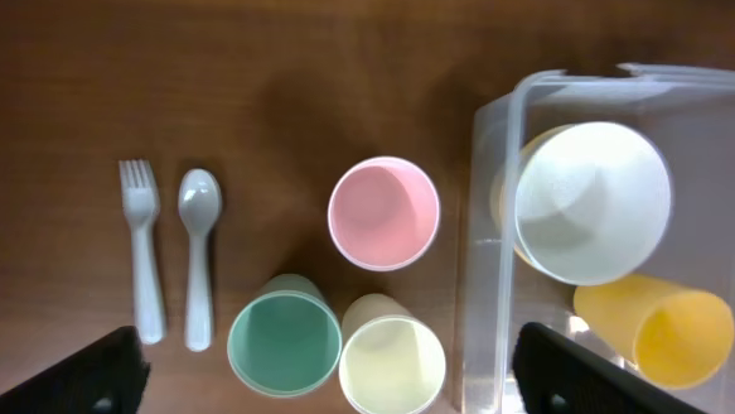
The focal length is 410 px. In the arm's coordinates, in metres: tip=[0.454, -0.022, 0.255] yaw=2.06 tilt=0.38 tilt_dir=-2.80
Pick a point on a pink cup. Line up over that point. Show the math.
Pink cup: pixel (385, 200)
Spot straight below the gripper: (315, 216)
Offset right in the image ≈ 0.054 m
Offset up in the image ≈ 0.018 m
Image right, in the arm's axes = (cos(yaw), sin(yaw)) = (cos(2.06), sin(2.06)) = (-0.470, 0.883)
Image up, in the arm's axes = (-sin(yaw), cos(yaw)) = (-0.883, -0.470)
Move = offset right × image right + offset up × image up = 0.054 × (-0.470, 0.883) + 0.018 × (-0.883, -0.470) = (-0.041, 0.039) m
New position = tip + move = (0.454, -0.022) + (-0.041, 0.039) = (0.413, 0.017) m
Length of the move = √((-0.041)² + 0.039²) = 0.057 m
Lined up already (within 0.02 m)? 0.057 ≥ 0.02, so no
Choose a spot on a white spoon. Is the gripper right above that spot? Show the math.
White spoon: pixel (199, 192)
Spot straight below the gripper: (315, 216)
Offset right in the image ≈ -0.098 m
Offset up in the image ≈ 0.022 m
Image right, in the arm's axes = (cos(yaw), sin(yaw)) = (cos(2.06), sin(2.06)) = (-0.470, 0.883)
Image up, in the arm's axes = (-sin(yaw), cos(yaw)) = (-0.883, -0.470)
Move = offset right × image right + offset up × image up = -0.098 × (-0.470, 0.883) + 0.022 × (-0.883, -0.470) = (0.027, -0.097) m
New position = tip + move = (0.454, -0.022) + (0.027, -0.097) = (0.481, -0.119) m
Length of the move = √(0.027² + (-0.097)²) = 0.101 m
Lined up (within 0.02 m)? 0.101 ≥ 0.02, so no
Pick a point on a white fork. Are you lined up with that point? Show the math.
White fork: pixel (140, 196)
Spot straight below the gripper: (315, 216)
Offset right in the image ≈ -0.149 m
Offset up in the image ≈ 0.018 m
Image right, in the arm's axes = (cos(yaw), sin(yaw)) = (cos(2.06), sin(2.06)) = (-0.470, 0.883)
Image up, in the arm's axes = (-sin(yaw), cos(yaw)) = (-0.883, -0.470)
Move = offset right × image right + offset up × image up = -0.149 × (-0.470, 0.883) + 0.018 × (-0.883, -0.470) = (0.054, -0.140) m
New position = tip + move = (0.454, -0.022) + (0.054, -0.140) = (0.508, -0.162) m
Length of the move = √(0.054² + (-0.140)²) = 0.150 m
Lined up (within 0.02 m)? 0.150 ≥ 0.02, so no
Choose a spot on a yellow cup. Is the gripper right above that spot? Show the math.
Yellow cup: pixel (687, 327)
Spot straight below the gripper: (315, 216)
Offset right in the image ≈ 0.280 m
Offset up in the image ≈ -0.076 m
Image right, in the arm's axes = (cos(yaw), sin(yaw)) = (cos(2.06), sin(2.06)) = (-0.470, 0.883)
Image up, in the arm's axes = (-sin(yaw), cos(yaw)) = (-0.883, -0.470)
Move = offset right × image right + offset up × image up = 0.280 × (-0.470, 0.883) + (-0.076) × (-0.883, -0.470) = (-0.064, 0.283) m
New position = tip + move = (0.454, -0.022) + (-0.064, 0.283) = (0.390, 0.261) m
Length of the move = √((-0.064)² + 0.283²) = 0.290 m
Lined up (within 0.02 m)? 0.290 ≥ 0.02, so no
